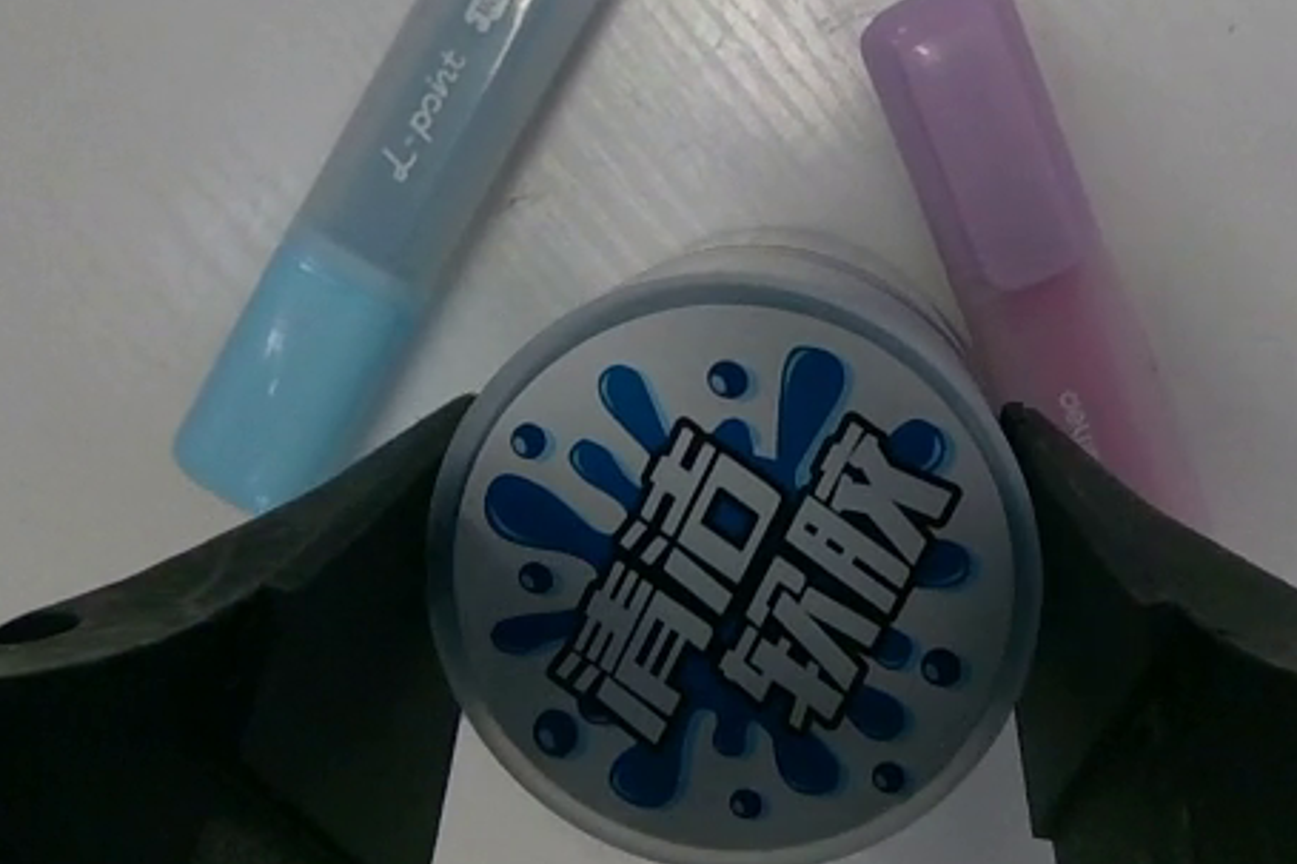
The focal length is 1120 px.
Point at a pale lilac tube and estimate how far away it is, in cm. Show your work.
Position in the image: (1050, 317)
Edge pixels: (958, 300), (1101, 244)
Size in the image = √((1101 - 958)² + (300 - 244)²) = 154 px
Real size ≈ 2.2 cm
Depth = focal length × real size / size in the image = 1120 × 2.2 / 154 = 16.0 cm
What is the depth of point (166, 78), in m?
0.180
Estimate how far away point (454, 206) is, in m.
0.169
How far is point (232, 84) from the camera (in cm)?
18.0
